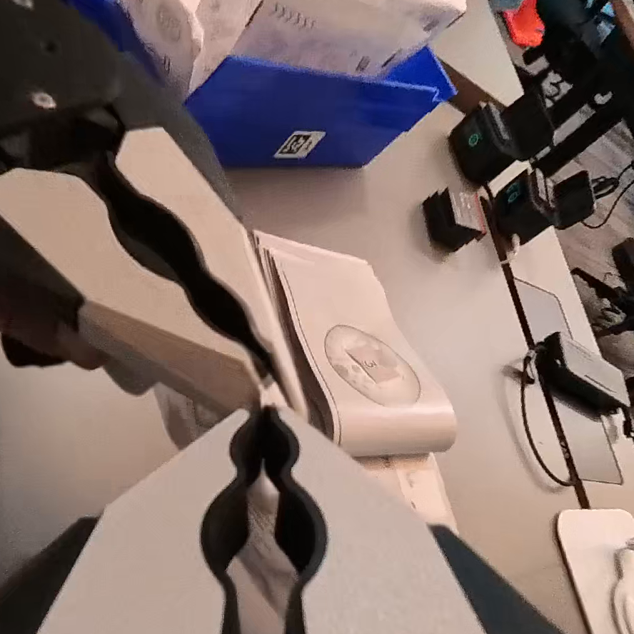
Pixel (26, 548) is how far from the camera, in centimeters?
24.2 cm from the camera.
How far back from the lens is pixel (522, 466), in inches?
The camera is 21.4 in from pixel (522, 466).
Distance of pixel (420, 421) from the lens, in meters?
It's 0.428 m away.
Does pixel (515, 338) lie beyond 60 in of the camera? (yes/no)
No
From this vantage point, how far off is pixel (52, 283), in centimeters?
Roughly 14.3 cm from the viewpoint.
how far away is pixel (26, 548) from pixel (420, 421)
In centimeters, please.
It comes to 28.4 cm.
